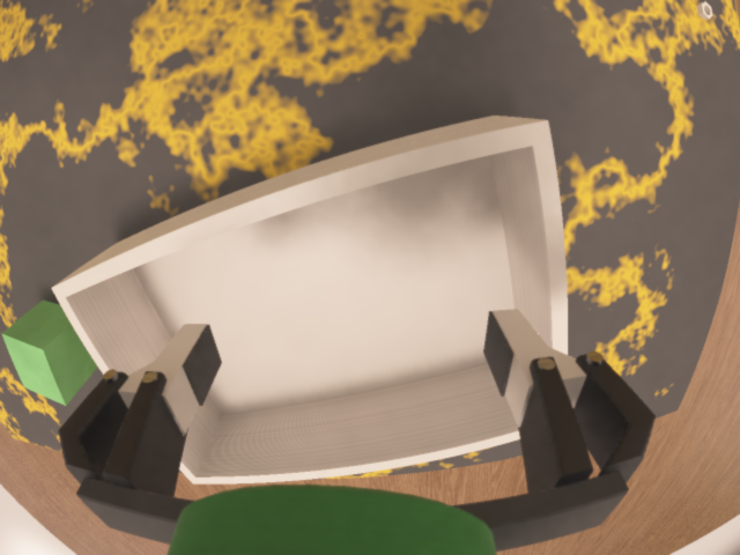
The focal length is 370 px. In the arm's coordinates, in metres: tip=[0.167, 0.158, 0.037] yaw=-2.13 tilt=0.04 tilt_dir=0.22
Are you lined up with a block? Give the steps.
Block: at (49, 353)
Where the gripper would land: (358, 252)
Offset right in the image: about -0.201 m
Offset up in the image: about -0.039 m
Image right, in the arm's axes = (cos(yaw), sin(yaw)) = (cos(-2.13), sin(-2.13)) = (-0.531, -0.848)
Image up, in the arm's axes = (-sin(yaw), cos(yaw)) = (0.848, -0.531)
Move = offset right * image right + offset up * image up = -0.201 * (-0.531, -0.848) + (-0.039) * (0.848, -0.531) = (0.074, 0.191) m
Goal = tip + move = (0.167, 0.158) + (0.074, 0.191) = (0.241, 0.349) m
Distance to move = sqrt(0.074^2 + 0.191^2) = 0.205 m
Lined up (within 0.02 m)? 0.205 >= 0.02, so no
